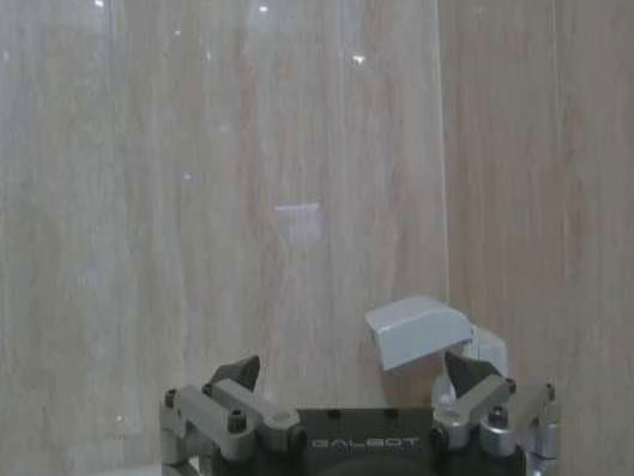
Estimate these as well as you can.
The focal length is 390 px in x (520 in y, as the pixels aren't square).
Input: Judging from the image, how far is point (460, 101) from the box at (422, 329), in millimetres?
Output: 258
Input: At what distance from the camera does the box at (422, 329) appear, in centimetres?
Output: 43.8
